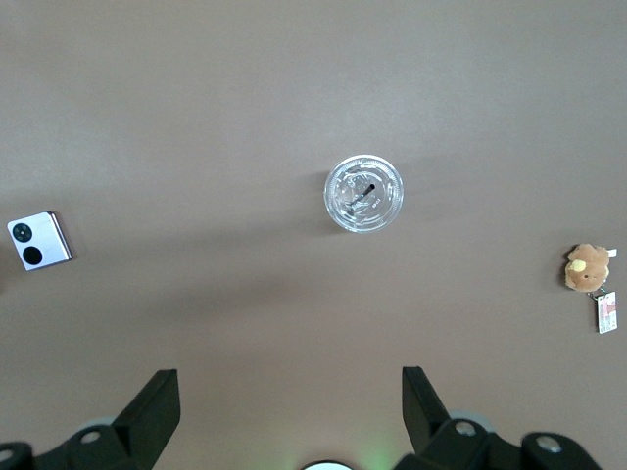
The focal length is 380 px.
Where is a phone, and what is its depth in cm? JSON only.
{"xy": [39, 241], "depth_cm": 61.1}
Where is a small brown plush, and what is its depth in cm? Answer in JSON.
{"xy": [586, 269], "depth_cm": 59.7}
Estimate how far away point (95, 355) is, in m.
0.666
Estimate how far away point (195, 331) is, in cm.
65.5
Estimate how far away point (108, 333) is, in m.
0.657
